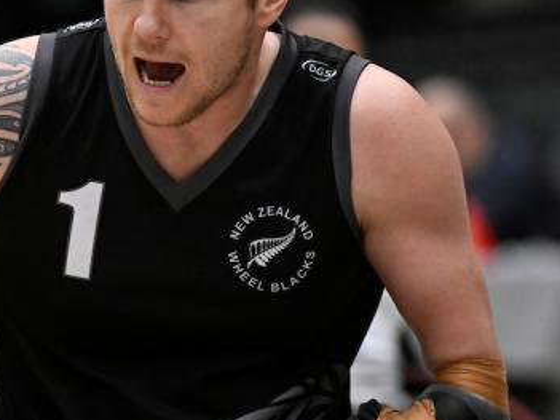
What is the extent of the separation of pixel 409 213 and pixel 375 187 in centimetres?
7

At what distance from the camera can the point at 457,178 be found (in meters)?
6.06

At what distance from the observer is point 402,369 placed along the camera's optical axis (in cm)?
893

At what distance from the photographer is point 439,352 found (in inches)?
237

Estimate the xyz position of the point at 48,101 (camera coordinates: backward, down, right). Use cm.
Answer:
(-616, -18, -39)

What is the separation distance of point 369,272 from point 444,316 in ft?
0.74

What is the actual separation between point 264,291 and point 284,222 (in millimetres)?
119

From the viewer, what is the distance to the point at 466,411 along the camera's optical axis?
5811 mm

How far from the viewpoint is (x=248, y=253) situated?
5966 millimetres

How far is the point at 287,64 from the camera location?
621 centimetres

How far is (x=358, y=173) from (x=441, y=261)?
0.65 ft

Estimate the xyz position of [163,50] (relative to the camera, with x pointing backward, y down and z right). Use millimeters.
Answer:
(-5770, -255, -186)

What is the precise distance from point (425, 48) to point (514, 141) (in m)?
8.52

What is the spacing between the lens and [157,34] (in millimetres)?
5715

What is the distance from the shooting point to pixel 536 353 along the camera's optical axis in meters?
12.1

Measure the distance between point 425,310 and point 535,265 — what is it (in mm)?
6497

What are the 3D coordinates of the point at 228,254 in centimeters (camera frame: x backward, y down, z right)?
(-596, 7, -8)

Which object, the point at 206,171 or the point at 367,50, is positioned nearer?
the point at 206,171

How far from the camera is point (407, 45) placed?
23166 mm

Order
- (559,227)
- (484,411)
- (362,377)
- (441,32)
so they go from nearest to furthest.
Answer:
1. (484,411)
2. (362,377)
3. (559,227)
4. (441,32)

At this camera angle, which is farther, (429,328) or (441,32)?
(441,32)

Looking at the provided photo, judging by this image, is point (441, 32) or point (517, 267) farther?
point (441, 32)

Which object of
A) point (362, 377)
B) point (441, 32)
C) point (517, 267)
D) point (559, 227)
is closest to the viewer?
point (362, 377)
